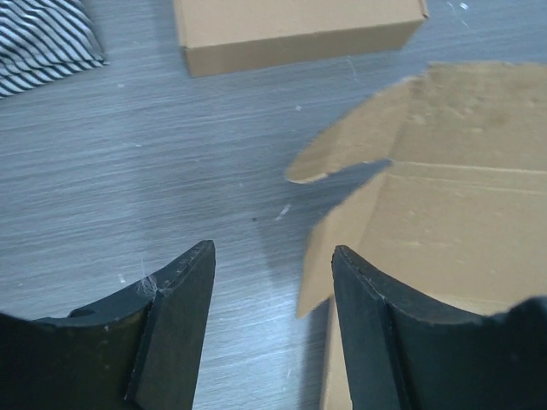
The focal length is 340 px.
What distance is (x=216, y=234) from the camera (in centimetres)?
37.1

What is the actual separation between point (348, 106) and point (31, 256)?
15.12 inches

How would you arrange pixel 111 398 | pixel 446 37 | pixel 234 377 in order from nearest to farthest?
pixel 111 398 < pixel 234 377 < pixel 446 37

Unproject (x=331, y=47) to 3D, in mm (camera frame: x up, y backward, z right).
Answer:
(177, -379, 65)

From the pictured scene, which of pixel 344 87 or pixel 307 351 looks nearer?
pixel 307 351

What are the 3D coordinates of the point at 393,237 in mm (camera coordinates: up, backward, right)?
(-22, -232, 82)

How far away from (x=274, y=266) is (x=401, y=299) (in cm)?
29.5

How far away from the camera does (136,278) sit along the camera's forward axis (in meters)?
0.359

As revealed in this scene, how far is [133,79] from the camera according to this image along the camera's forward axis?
38.1 centimetres

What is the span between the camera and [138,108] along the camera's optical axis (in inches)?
14.89

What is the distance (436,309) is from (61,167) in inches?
15.63

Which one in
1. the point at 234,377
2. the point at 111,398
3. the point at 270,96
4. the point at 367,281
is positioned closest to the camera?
the point at 111,398

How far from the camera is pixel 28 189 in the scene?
0.358 m

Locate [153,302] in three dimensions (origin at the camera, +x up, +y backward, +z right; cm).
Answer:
(-2.4, -8.2, -2.9)

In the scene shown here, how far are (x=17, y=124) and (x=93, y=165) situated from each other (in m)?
0.092

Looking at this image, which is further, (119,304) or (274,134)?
(274,134)

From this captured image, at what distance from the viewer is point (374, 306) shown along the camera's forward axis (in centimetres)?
8.3

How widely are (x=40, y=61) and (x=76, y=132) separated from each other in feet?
0.255

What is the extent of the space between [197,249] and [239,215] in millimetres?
242

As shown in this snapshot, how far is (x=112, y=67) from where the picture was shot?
38.0 centimetres

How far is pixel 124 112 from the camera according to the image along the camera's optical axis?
0.376 meters

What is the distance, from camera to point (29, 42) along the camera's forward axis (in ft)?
1.149

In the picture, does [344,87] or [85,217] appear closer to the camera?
[85,217]
